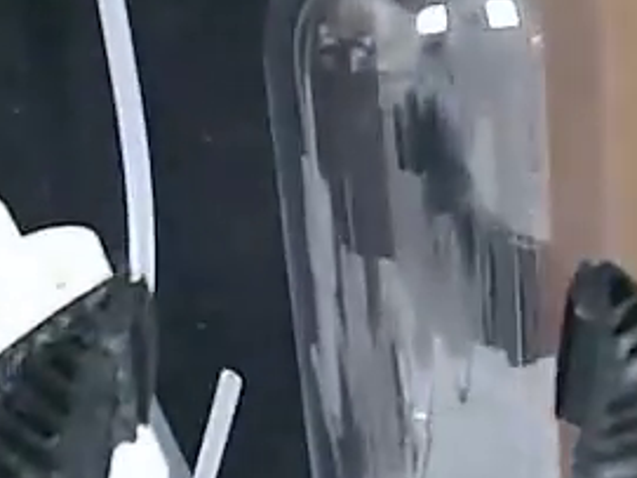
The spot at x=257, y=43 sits 150 mm from the camera.
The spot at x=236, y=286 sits 161 mm from the camera.
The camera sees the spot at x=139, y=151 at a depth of 146 mm.
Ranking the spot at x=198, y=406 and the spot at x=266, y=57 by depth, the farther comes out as the spot at x=198, y=406.
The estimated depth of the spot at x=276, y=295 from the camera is 164 mm.
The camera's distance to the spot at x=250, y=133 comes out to 154 mm.
